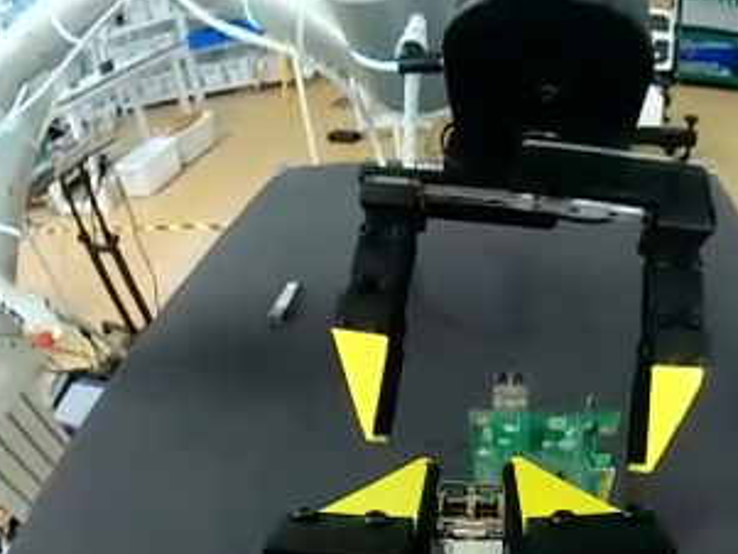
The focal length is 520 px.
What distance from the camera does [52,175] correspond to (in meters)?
1.280

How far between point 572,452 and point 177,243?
242.6 centimetres

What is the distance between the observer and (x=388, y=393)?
17.1cm

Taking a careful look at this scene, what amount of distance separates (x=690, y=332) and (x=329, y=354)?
35.9 centimetres

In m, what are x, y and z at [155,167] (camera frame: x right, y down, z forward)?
(-1.365, -0.662, 3.016)

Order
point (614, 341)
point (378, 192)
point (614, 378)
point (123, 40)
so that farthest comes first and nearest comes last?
point (123, 40) → point (614, 341) → point (614, 378) → point (378, 192)

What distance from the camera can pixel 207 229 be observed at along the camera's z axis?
2.444 meters

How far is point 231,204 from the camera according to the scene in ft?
8.535

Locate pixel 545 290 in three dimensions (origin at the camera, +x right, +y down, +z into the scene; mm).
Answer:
(170, 13, 481)

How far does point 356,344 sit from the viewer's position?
0.570 feet

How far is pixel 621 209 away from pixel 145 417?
44.4cm

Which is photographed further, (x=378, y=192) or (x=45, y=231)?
(x=45, y=231)

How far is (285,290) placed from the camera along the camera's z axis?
1.807 ft

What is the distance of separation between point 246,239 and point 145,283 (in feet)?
5.624

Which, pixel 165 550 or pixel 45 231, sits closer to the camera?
pixel 165 550

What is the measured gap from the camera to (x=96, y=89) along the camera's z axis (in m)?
2.696

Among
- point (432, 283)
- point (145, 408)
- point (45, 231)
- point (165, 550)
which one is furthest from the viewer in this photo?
point (45, 231)

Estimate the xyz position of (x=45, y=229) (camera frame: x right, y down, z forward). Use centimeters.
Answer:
(-223.4, -31.0, 301.2)

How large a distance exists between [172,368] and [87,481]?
14.9 centimetres

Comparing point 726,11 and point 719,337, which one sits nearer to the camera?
point 719,337

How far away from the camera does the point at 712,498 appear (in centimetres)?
26.9

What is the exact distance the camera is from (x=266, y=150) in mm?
3132

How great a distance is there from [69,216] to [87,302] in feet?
4.089
